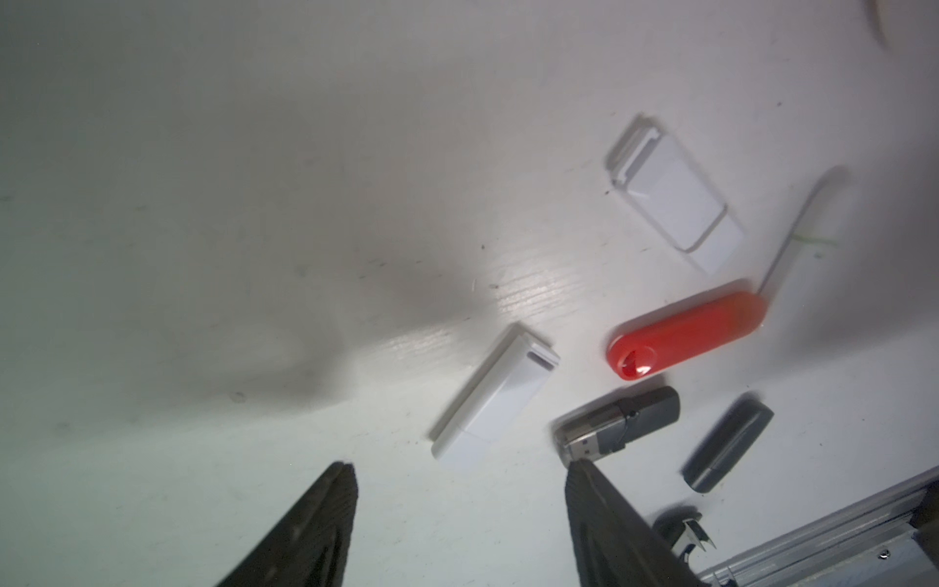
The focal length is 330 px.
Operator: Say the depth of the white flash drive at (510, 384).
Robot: I'd estimate 11.5 cm.
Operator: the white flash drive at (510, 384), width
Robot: Somewhere near 1.8 cm.
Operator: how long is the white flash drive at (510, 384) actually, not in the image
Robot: I'd guess 5.7 cm.
